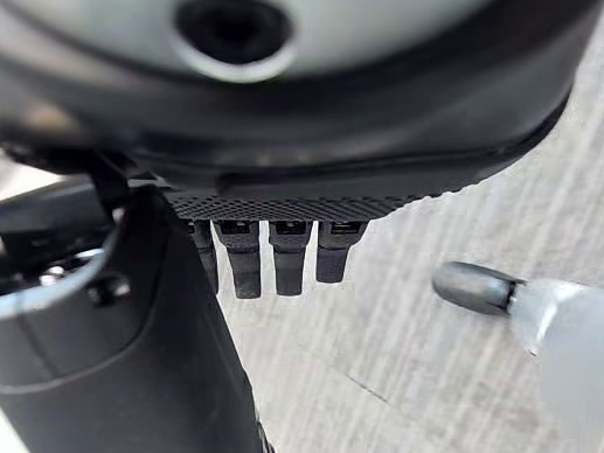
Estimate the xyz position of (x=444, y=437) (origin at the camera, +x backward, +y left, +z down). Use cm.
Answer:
(-60.4, -24.4, 36.3)

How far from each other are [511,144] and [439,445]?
700 millimetres

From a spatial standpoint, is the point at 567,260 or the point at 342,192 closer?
the point at 342,192

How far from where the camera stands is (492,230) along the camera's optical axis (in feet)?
1.931

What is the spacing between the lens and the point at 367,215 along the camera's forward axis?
0.098m

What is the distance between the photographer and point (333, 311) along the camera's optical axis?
0.746 m

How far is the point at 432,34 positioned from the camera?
1.85 inches

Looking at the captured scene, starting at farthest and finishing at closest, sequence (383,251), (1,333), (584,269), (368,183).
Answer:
(383,251), (584,269), (368,183), (1,333)

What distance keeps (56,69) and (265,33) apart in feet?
0.085

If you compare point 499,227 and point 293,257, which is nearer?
point 293,257

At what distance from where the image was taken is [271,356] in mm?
857

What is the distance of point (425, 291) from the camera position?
0.633 meters

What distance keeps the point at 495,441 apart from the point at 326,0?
706 millimetres

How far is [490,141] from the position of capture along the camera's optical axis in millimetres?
65

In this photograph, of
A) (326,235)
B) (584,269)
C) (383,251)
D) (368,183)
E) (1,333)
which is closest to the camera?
(1,333)

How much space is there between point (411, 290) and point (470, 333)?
11.4 centimetres

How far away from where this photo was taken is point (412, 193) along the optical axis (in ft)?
0.259

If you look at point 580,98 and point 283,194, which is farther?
point 580,98

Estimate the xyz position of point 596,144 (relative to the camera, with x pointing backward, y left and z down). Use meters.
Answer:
(-0.534, -0.417, -0.116)

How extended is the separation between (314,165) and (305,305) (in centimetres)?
75.8

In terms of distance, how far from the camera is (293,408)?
80.6 centimetres

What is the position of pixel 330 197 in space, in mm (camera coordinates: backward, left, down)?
(-83, -6, -7)

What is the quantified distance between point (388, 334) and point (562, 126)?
0.431 meters
